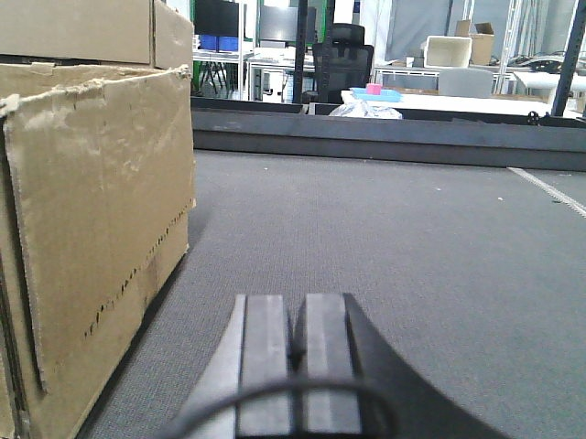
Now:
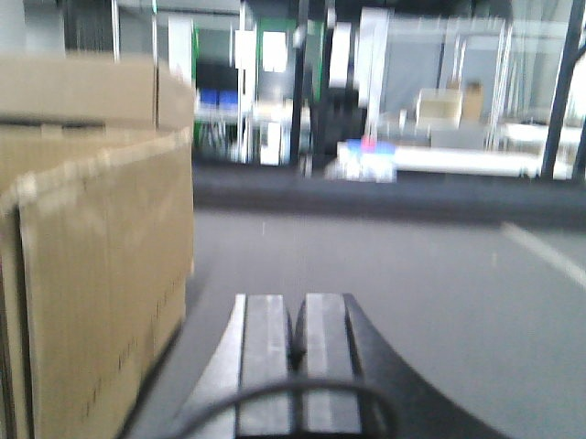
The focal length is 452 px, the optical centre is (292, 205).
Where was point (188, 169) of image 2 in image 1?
[186, 102]
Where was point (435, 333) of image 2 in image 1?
[437, 271]
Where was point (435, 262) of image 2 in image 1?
[439, 205]
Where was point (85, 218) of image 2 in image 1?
[77, 139]
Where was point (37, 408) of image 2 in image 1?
[35, 330]
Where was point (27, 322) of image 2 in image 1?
[20, 243]
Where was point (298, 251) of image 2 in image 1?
[301, 192]
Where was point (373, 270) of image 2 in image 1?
[376, 211]
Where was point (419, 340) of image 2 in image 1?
[421, 278]
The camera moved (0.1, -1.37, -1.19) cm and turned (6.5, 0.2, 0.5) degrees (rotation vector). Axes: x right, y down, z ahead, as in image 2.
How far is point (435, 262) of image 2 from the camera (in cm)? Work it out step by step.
Same point in image 1: (439, 205)
Lens distortion: small
Without the rotation = (439, 205) rotated by (-6.5, -0.2, -0.5) degrees = (438, 255)
Disparity in y = 255 − 262 = -7 px, too small to triangulate
Depth by eye ≈ 70.8 cm
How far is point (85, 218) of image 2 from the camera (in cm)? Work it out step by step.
Same point in image 1: (77, 139)
Lens distortion: small
Without the rotation = (77, 139) rotated by (-6.5, -0.2, -0.5) degrees = (77, 193)
Disparity in y = 193 − 218 = -25 px
Pixels from centre = 193 − 205 = -12 px
Depth = (focal length × move down − pixels from centre × move ahead) ÷ disparity = (452 × (-1.37) − (-12) × (-1.19)) ÷ (-25) = (-619.24 − 14.28) ÷ (-25) = -633.52 ÷ (-25) = 25.3 cm
